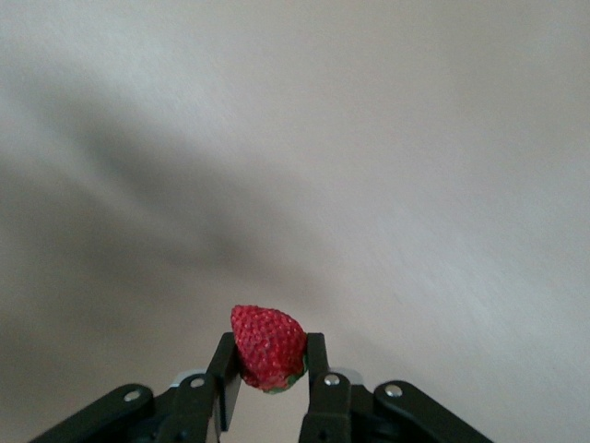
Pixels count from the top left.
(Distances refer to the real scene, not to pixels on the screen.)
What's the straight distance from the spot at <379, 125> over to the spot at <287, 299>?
13.8 centimeters.
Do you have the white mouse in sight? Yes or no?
No.
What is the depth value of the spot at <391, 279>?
24.6 centimeters.
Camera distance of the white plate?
I can't see the white plate here.
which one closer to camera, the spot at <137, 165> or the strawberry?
The strawberry.
